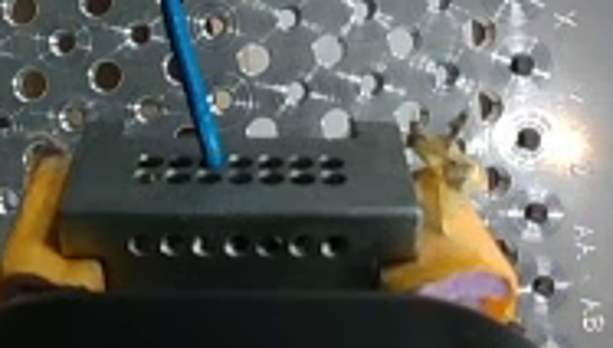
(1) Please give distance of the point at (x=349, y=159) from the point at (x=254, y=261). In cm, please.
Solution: 2 cm.
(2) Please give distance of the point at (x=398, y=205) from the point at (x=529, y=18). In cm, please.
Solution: 16 cm.
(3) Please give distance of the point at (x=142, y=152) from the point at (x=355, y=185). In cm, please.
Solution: 3 cm.
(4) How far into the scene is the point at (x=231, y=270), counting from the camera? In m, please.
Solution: 0.12 m.
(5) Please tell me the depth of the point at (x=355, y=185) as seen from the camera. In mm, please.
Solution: 121 mm.
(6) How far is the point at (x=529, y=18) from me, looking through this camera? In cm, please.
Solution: 27 cm.
